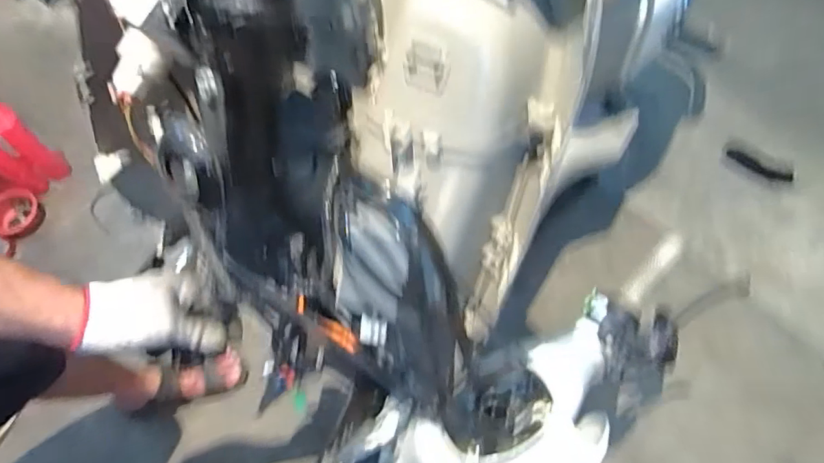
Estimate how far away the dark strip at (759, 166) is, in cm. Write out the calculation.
Edges: (725, 153), (793, 181)
Real span ≈ 22.2 cm
Apparent span = √((793 - 725)² + (181 - 153)²) = 74 px
Focal length ≈ 470 px
Depth = focal length · real span / apparent span = 470 · 22.2 / 74 = 141.0 cm
